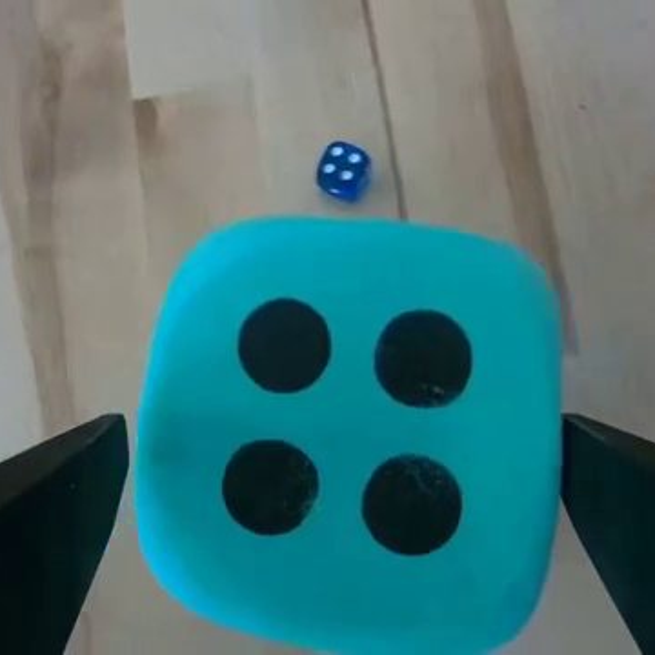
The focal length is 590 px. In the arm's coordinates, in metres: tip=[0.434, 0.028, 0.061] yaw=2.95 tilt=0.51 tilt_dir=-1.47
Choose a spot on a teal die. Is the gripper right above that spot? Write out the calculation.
Teal die: at (342, 433)
Where the gripper would land: (343, 435)
Gap right in the image ~ 0.001 m
Gap up in the image ~ 0.000 m
Image right, in the arm's axes = (cos(yaw), sin(yaw)) = (cos(2.95), sin(2.95)) = (-0.982, 0.190)
Image up, in the arm's axes = (-sin(yaw), cos(yaw)) = (-0.190, -0.982)
Move = gap right * image right + gap up * image up = 0.001 * (-0.982, 0.190) + 0.000 * (-0.190, -0.982) = (-0.001, 0.000) m
New position = tip + move = (0.434, 0.028) + (-0.001, 0.000) = (0.433, 0.028) m
Length of the move = sqrt((-0.001)**2 + 0.000**2) = 0.001 m
Lined up (within 0.02 m)? 0.001 < 0.02, so yes
